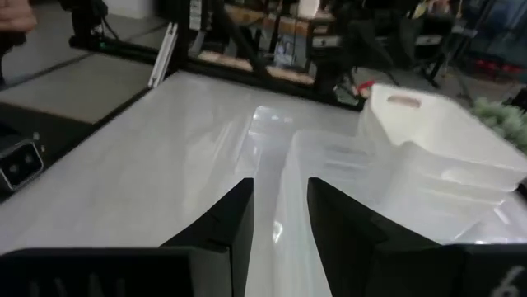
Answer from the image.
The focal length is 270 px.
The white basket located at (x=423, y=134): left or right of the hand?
right

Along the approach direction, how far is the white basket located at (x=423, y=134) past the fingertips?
Approximately 34.8 cm.

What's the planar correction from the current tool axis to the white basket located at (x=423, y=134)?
26.9 cm right and 8.4 cm down.

